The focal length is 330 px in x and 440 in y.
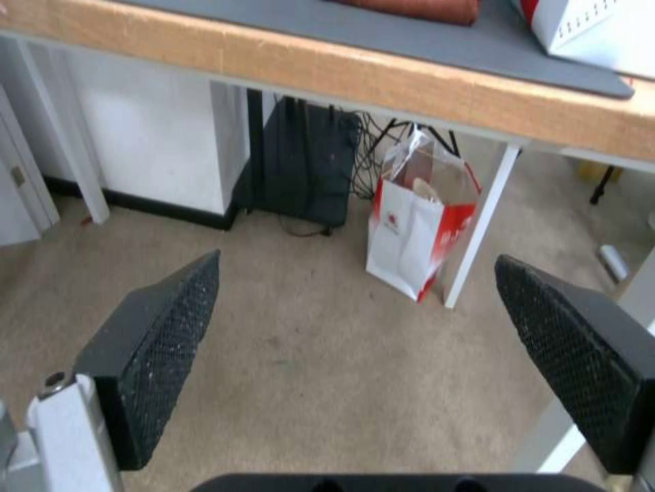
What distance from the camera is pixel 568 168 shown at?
1.633m

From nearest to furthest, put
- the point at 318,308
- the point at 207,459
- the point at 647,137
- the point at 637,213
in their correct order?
the point at 647,137, the point at 207,459, the point at 318,308, the point at 637,213

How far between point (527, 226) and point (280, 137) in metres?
1.096

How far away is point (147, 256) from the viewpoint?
115.7 cm

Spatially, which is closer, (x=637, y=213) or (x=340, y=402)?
(x=340, y=402)

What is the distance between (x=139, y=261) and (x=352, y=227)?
0.770 meters

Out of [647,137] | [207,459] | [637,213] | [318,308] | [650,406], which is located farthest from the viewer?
[637,213]

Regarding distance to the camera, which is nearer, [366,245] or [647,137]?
[647,137]

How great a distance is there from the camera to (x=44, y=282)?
1.077m

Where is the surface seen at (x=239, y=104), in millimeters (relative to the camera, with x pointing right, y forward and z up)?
(-315, 1193, 385)

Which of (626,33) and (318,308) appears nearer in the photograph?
(626,33)

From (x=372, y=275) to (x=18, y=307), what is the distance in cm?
112.5

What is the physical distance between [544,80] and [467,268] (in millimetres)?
883

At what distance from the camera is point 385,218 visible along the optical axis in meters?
1.039

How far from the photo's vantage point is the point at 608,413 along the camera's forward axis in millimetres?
74

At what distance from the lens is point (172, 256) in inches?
45.82

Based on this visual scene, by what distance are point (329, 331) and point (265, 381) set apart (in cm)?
22.7

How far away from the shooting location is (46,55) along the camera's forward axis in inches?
36.69

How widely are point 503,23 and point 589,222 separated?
1.496 meters

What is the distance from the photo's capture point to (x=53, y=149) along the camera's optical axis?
1.158m

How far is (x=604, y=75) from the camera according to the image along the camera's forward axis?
22.9cm

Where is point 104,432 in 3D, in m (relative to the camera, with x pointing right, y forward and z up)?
(-0.046, 0.068, -0.029)

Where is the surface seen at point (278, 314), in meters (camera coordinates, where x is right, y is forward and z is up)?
(-0.158, 1.064, -0.162)
